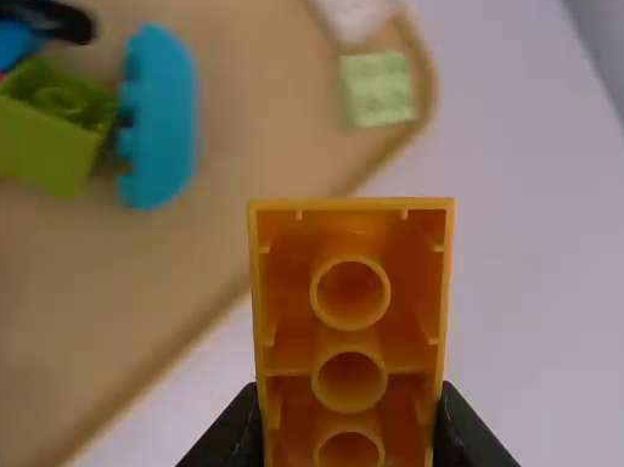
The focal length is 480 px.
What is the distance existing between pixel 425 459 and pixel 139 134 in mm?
133

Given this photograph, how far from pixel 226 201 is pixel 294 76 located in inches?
2.63

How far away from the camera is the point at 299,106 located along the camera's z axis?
0.723 ft

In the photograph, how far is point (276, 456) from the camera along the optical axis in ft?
0.260

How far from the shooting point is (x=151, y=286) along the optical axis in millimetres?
193

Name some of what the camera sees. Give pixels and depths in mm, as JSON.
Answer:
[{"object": "orange block", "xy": [350, 373], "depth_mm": 79}, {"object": "tan tray", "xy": [248, 113], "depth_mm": 211}]

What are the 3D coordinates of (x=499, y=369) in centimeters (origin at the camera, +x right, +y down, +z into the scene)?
(11.0, 8.0, 27.1)

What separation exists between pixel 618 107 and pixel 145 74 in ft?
1.098

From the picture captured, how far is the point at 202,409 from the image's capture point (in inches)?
8.01

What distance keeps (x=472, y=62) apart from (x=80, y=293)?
232 mm

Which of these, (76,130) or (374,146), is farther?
(374,146)

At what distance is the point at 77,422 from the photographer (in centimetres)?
18.1

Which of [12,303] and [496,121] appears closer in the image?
[12,303]

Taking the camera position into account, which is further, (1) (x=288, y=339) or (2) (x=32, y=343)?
(2) (x=32, y=343)

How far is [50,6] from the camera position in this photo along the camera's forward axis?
15.9 cm

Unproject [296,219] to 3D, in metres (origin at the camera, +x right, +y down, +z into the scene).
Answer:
(-0.002, -0.002, 0.072)

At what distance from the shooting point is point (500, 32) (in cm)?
27.7

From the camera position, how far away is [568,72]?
30.1cm
